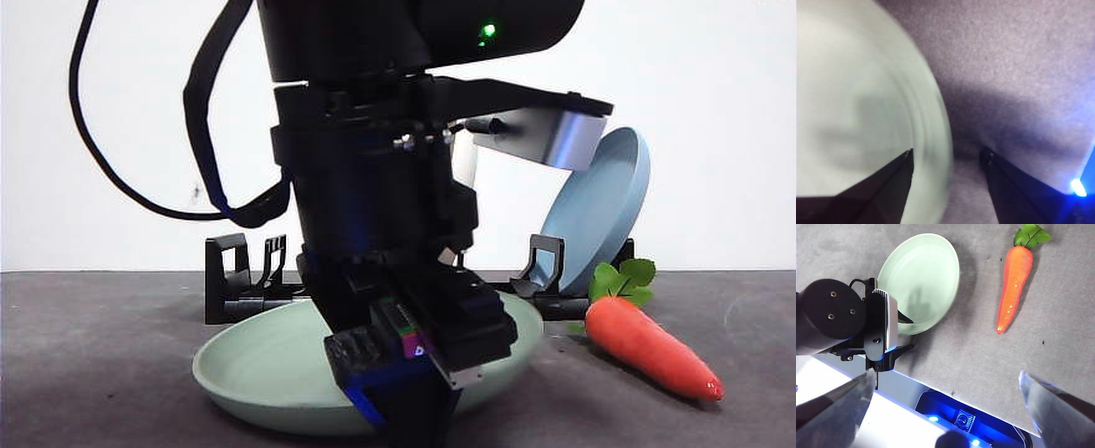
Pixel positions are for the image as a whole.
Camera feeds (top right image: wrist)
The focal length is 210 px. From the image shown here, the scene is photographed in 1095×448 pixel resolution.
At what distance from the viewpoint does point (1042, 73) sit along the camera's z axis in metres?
0.120

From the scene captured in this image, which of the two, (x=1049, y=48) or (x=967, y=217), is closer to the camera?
(x=1049, y=48)

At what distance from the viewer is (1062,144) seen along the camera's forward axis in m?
0.124

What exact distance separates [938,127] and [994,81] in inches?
1.71

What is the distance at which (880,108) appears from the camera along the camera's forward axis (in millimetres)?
135

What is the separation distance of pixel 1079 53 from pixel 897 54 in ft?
0.332

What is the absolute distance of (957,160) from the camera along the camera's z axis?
0.137 m

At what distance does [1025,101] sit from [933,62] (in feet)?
0.198

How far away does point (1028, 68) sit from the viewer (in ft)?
0.400

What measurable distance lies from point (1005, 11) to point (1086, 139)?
0.279 feet

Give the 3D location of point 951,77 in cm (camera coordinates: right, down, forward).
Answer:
(0.2, -2.2, 13.1)

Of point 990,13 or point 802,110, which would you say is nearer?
point 990,13

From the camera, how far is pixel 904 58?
0.411 ft

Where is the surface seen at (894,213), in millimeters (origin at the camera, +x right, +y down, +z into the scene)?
(-17, 31, 65)

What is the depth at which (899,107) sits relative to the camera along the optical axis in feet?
0.433

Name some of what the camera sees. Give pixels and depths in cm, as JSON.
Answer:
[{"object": "plate", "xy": [856, 103], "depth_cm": 13.8}]

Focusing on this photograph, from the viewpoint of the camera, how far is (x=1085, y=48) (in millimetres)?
113
